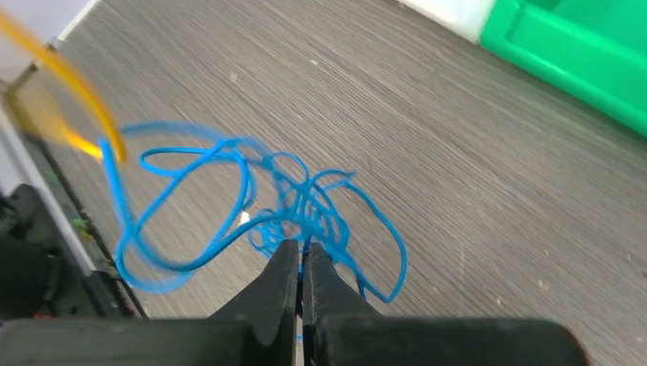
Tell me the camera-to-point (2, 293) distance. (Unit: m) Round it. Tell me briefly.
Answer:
Point (2, 293) sits about 0.27 metres away.
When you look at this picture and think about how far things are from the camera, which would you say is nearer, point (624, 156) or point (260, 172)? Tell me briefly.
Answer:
Point (624, 156), I think.
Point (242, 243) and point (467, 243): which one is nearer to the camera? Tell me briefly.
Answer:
Should be point (467, 243).
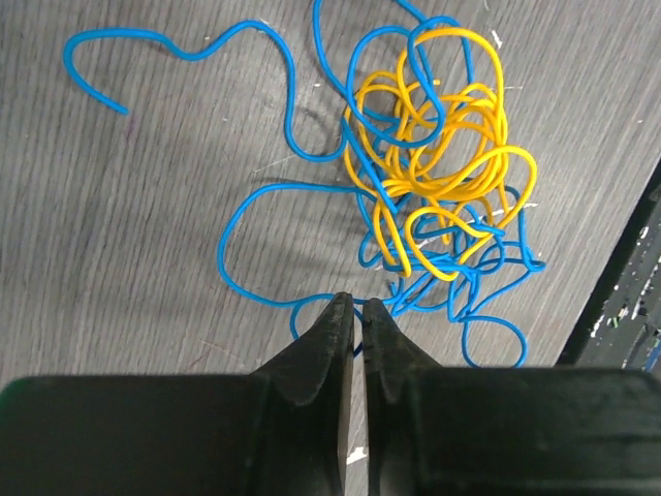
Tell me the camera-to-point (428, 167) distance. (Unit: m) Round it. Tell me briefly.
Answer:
Point (428, 167) sits about 0.14 metres away.
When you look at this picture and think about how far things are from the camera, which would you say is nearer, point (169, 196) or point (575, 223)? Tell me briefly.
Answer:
Point (169, 196), I think.
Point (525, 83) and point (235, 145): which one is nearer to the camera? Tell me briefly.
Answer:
Should be point (235, 145).
